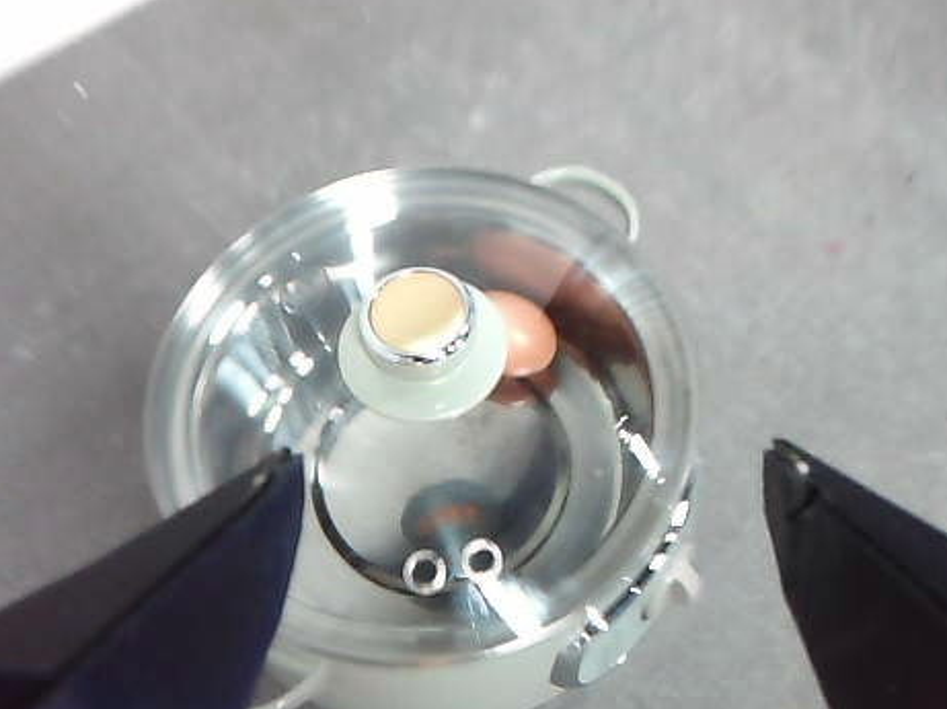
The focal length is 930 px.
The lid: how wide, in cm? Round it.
24
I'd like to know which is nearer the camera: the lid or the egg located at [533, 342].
lid
